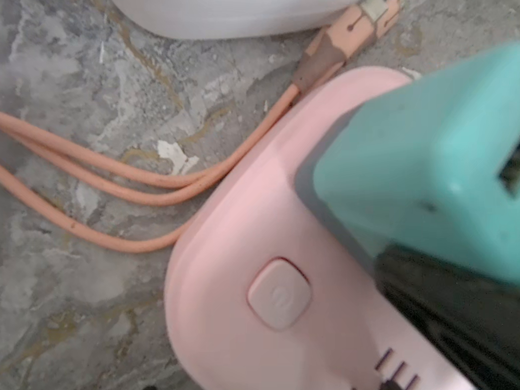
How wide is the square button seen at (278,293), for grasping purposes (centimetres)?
1.5 centimetres
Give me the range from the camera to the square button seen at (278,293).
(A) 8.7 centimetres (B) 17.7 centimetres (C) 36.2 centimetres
(A)
